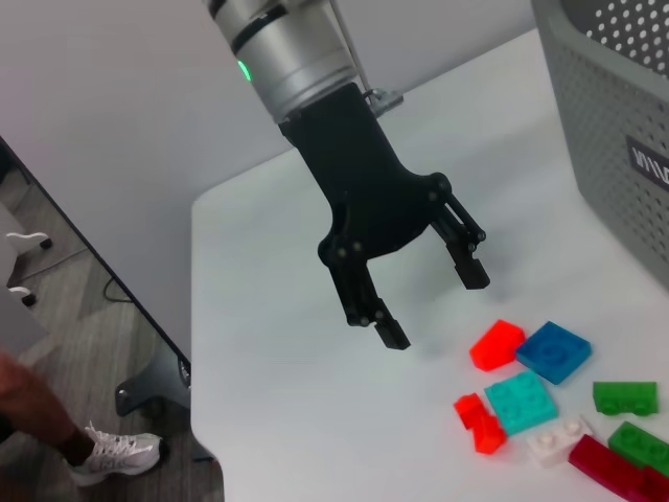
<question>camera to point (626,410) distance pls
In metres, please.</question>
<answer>0.344 metres.</answer>
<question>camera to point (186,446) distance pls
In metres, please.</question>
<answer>1.492 metres.</answer>
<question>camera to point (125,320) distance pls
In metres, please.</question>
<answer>2.011 metres.</answer>
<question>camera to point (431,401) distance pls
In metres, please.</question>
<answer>0.405 metres.</answer>
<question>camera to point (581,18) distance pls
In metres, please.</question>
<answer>0.445 metres.</answer>
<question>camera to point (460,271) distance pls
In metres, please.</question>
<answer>0.420 metres.</answer>
